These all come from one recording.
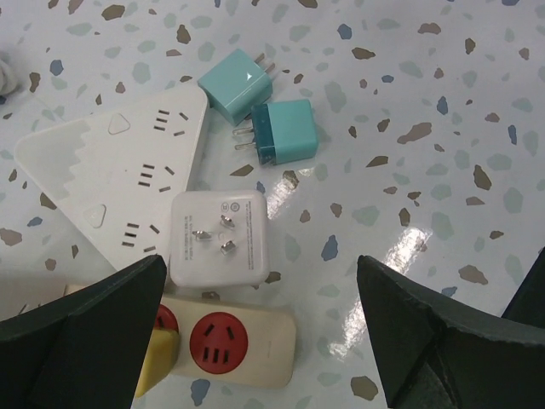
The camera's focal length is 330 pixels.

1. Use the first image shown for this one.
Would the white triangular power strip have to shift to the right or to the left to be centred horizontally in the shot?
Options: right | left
right
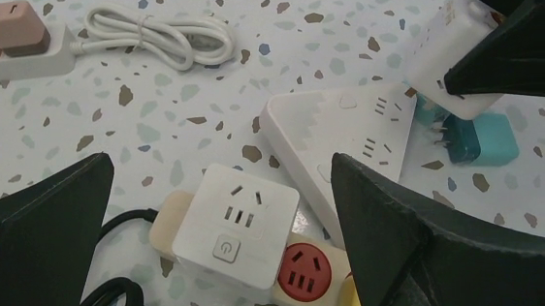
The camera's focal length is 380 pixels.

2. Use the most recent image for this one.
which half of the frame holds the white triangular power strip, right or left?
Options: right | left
right
